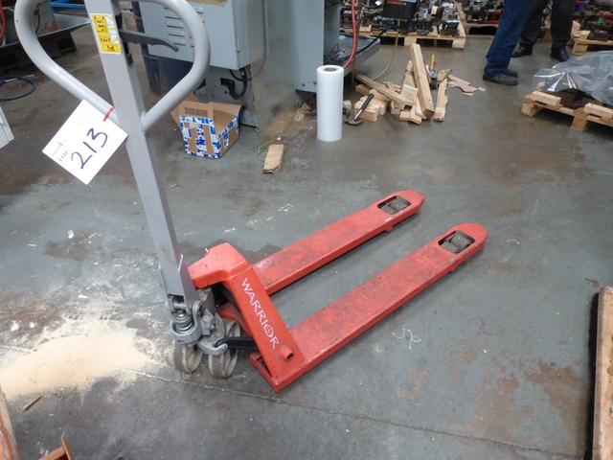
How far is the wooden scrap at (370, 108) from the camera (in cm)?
330.5
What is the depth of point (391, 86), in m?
3.73
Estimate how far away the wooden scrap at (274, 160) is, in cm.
279.3
